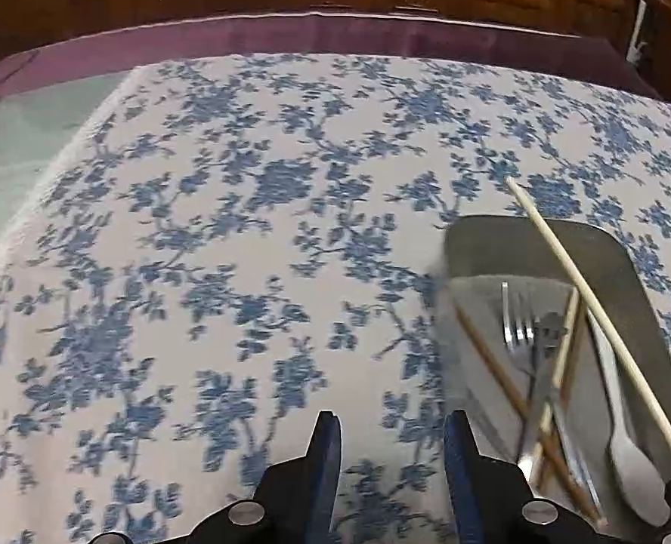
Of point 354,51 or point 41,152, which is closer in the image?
point 41,152

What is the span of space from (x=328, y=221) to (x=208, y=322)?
4.64 inches

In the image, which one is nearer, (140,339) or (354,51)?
(140,339)

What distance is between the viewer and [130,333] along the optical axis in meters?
0.280

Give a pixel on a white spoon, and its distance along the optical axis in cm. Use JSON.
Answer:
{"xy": [621, 422], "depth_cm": 22.3}

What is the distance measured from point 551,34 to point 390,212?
1005 mm

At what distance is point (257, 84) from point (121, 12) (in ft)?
3.084

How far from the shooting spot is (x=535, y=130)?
0.446 metres

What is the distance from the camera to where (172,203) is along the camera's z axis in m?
0.364

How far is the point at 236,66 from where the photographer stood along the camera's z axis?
1.773 ft

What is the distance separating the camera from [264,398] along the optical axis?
0.250m

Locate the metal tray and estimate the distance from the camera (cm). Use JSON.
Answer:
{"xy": [645, 318], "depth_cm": 23.3}

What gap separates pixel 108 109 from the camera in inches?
19.20

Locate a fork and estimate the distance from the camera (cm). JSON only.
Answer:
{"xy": [519, 324], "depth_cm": 27.6}

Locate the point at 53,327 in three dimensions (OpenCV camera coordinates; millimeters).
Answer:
(-200, 34, 282)

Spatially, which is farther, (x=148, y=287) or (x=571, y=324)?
(x=148, y=287)

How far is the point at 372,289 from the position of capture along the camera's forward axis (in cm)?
30.1

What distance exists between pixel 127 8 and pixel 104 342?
1.209 meters

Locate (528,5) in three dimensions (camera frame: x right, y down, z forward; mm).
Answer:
(478, -717, 1002)

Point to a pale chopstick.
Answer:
[606, 321]

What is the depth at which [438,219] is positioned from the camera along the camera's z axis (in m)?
0.346
